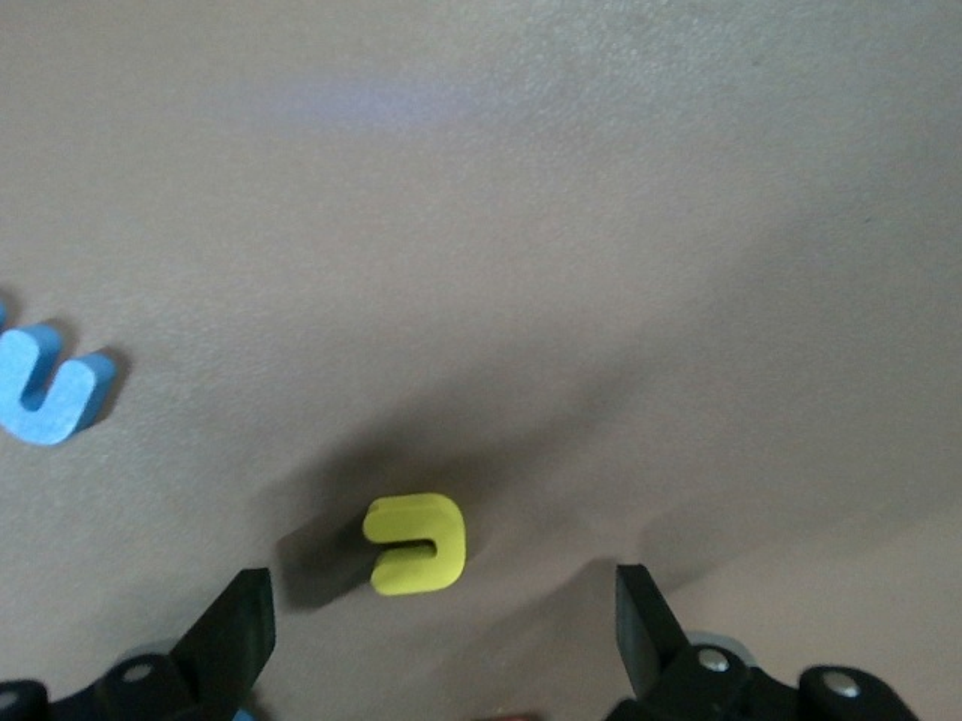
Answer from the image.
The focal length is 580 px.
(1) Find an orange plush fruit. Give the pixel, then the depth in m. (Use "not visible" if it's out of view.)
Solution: not visible
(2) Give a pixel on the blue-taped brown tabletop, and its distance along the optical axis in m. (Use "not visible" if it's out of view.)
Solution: not visible
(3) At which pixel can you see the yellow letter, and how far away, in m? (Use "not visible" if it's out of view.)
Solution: (417, 544), 0.15 m
